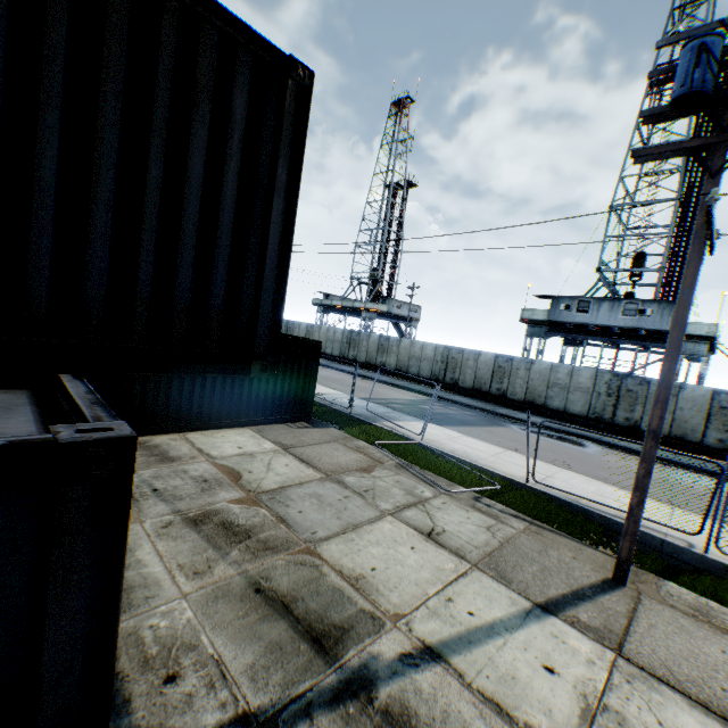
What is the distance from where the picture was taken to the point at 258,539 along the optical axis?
596 centimetres

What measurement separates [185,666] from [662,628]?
21.2 ft

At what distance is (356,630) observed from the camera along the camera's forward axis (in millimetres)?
4469

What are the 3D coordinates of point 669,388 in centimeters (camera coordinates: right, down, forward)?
(498, 40, 594)

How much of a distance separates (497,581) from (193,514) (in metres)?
5.22

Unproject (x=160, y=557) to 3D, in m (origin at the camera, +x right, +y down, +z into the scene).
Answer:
(-2.90, 2.77, 5.20)

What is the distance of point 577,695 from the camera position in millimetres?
4055

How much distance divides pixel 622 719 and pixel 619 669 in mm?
753

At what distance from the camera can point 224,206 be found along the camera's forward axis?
10.5 feet

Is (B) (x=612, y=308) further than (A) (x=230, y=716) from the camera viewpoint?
Yes

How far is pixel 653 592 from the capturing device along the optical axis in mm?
6199

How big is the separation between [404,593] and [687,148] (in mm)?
8218

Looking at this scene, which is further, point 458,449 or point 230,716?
point 458,449

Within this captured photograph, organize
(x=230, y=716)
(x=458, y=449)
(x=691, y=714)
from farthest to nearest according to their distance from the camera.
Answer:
(x=458, y=449) → (x=691, y=714) → (x=230, y=716)

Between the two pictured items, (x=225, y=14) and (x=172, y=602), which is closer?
(x=225, y=14)

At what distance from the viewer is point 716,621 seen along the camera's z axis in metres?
5.68

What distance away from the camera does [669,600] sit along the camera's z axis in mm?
6047

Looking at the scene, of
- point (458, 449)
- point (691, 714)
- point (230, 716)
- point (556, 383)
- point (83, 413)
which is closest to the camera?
point (83, 413)

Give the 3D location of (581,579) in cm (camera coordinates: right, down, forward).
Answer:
(374, 370, 624)

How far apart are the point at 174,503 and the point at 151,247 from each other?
544cm

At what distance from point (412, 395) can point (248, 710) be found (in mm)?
21533

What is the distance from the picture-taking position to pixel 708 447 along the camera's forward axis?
57.8 feet

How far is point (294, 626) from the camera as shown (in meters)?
4.39
